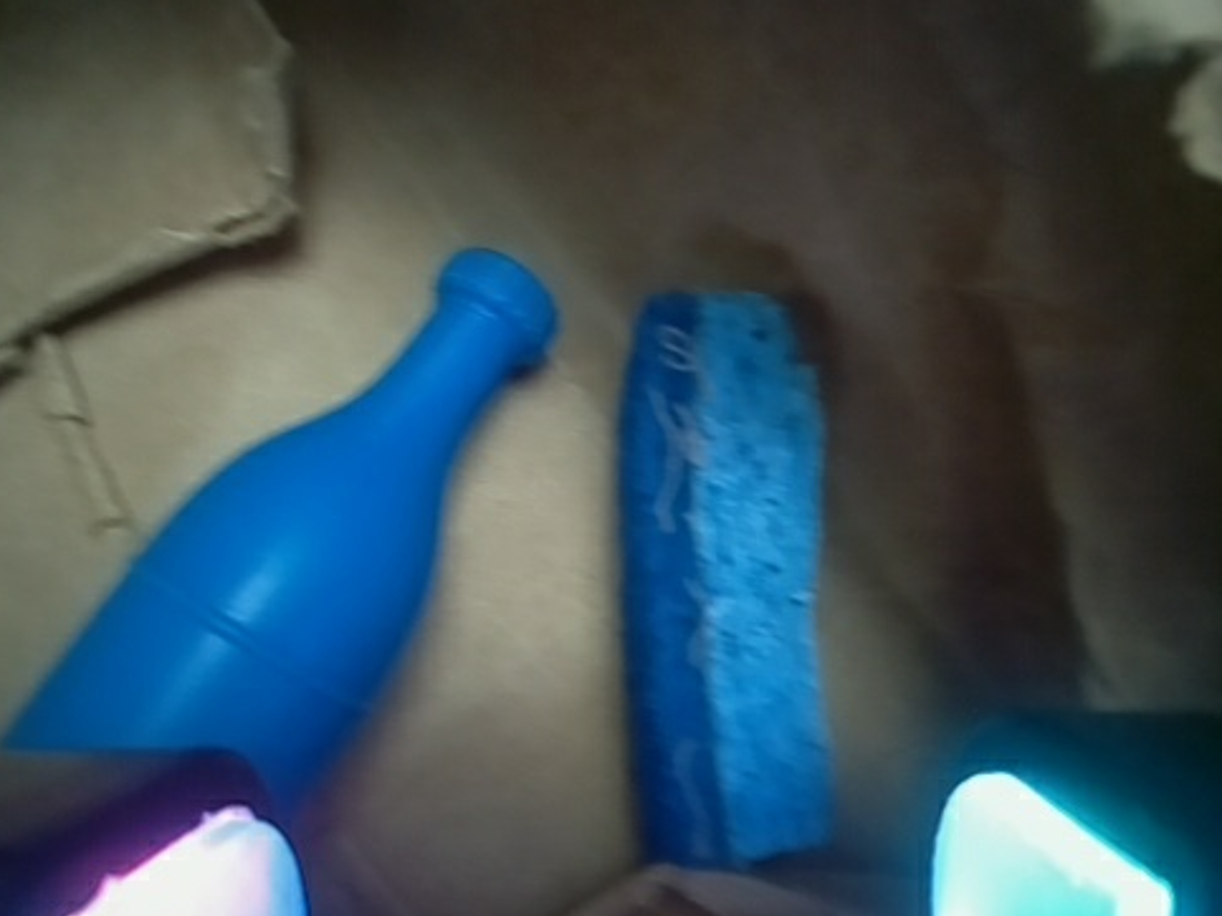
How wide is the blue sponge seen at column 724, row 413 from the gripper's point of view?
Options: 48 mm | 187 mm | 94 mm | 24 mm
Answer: 24 mm
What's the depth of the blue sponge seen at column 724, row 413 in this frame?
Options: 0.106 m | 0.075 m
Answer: 0.106 m
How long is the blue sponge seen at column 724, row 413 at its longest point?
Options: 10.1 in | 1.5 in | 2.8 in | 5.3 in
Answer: 2.8 in
